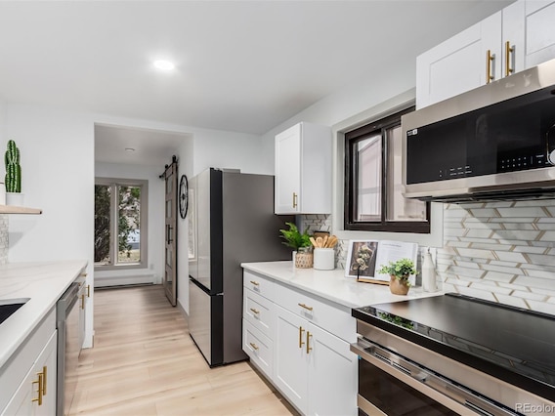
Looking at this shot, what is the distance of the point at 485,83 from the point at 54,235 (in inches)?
141

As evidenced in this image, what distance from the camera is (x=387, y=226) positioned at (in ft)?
7.91

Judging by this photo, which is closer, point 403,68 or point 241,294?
point 403,68

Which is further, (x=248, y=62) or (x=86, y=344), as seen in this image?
(x=86, y=344)

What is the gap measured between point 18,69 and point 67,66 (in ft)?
1.32

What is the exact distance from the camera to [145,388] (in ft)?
8.19

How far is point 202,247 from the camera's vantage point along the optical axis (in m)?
3.05

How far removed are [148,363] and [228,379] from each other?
0.82 meters

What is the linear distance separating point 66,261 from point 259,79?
8.18ft

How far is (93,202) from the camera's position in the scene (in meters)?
3.31

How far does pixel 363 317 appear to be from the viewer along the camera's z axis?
143 cm

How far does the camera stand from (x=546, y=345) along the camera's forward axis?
106 centimetres

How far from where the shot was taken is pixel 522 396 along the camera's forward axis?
0.87 meters

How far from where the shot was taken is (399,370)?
4.03 ft

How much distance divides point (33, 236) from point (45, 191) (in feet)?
1.46

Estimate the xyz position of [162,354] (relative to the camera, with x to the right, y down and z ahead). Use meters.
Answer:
(-1.12, 1.42, 3.11)

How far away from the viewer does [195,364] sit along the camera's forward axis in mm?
2907

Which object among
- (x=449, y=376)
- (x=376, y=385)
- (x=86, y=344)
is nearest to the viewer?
(x=449, y=376)

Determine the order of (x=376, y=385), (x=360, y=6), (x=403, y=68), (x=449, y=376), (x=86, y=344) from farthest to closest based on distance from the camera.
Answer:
(x=86, y=344), (x=403, y=68), (x=360, y=6), (x=376, y=385), (x=449, y=376)

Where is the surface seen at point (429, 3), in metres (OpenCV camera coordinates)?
(0.77, -1.04, 1.69)

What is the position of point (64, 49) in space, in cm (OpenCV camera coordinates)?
(-137, -103, 205)

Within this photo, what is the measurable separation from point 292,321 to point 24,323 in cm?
143

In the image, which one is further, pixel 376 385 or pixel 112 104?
pixel 112 104
